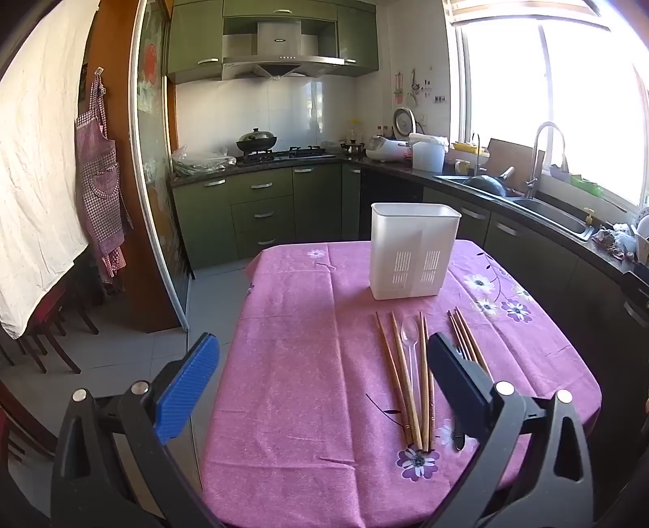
From the viewpoint of this photo, point column 267, row 268 is 0.53m away.
The camera depth at point column 304, row 470 is 0.19m.
Looking at point column 192, row 82 and point column 349, row 280, the one further back is point column 192, row 82.
From the viewpoint of this photo, point column 202, row 180 is 1.48m away.
The distance from the camera to point column 413, row 61 is 1.37m.
The camera sees point column 393, row 59 at a depth of 1.54m.
